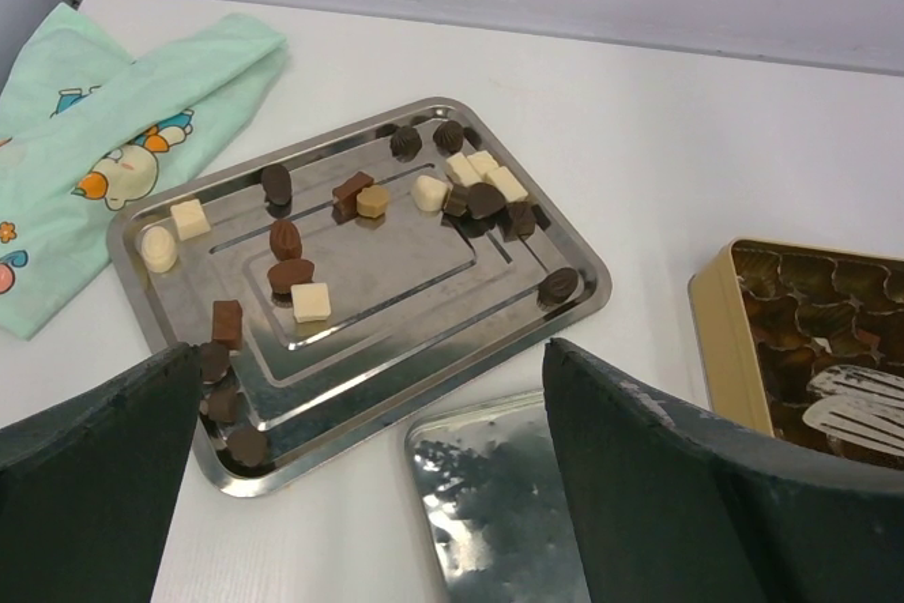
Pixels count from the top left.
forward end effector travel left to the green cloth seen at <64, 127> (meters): 0.322
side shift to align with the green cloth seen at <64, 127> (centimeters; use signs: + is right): -25.3
